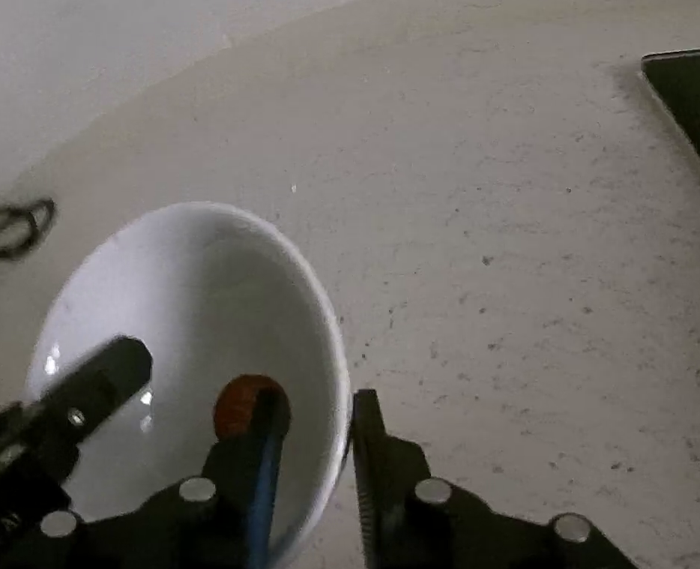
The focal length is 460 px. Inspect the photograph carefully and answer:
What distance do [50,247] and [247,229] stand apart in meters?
0.27

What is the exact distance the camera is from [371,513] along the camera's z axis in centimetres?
7.7

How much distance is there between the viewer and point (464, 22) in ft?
0.83

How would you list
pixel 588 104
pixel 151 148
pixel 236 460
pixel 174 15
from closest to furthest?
pixel 236 460 < pixel 588 104 < pixel 174 15 < pixel 151 148

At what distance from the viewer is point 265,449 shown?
9.2 cm

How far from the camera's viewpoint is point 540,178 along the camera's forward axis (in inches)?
6.82

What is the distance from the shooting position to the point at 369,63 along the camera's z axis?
0.26 m

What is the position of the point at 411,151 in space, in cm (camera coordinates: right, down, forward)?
(2.9, -6.1, 20.8)

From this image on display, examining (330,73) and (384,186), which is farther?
(330,73)

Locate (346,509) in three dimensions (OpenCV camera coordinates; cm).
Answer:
(0.0, 7.0, 13.3)

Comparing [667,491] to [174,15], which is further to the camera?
[174,15]

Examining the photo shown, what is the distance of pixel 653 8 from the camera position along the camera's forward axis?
0.674 ft

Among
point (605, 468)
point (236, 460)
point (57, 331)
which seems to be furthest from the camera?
point (57, 331)

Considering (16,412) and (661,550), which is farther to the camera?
(16,412)

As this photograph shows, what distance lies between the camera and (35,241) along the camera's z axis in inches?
12.67

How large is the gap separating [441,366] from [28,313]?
285 millimetres

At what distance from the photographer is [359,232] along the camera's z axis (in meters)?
0.19

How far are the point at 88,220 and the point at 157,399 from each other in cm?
21.1

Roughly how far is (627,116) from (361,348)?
0.16m

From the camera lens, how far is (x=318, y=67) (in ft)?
0.94

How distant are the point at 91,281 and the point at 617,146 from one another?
209 mm

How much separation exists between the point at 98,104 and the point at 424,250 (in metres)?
0.30

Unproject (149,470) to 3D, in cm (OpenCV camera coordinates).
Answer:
(-6.8, 6.4, 13.8)
